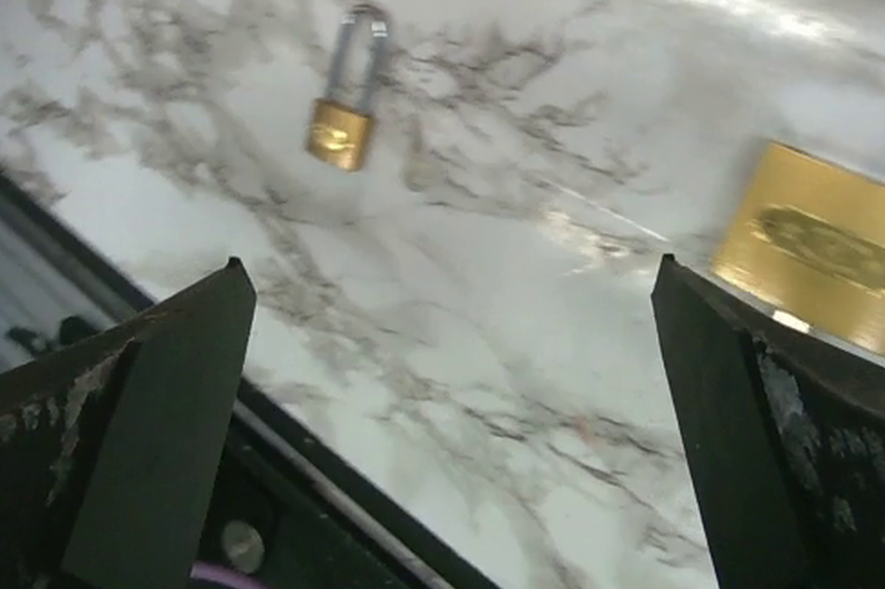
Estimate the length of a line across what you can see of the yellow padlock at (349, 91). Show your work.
Physical span ≈ 7.4 cm
Endpoints: (331, 164), (371, 5)
Span in the image = √((371 - 331)² + (164 - 5)²) = 164 px
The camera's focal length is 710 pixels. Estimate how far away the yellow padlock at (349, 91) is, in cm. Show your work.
Distance = focal length · physical span / span in the image = 710 · 7.4 / 164 = 32.0 cm
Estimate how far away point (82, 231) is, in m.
0.445
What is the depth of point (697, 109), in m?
0.257
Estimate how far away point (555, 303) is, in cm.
29.1
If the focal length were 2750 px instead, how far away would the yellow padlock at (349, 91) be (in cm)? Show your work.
Distance = focal length · physical span / span in the image = 2750 · 7.4 / 164 = 124.1 cm
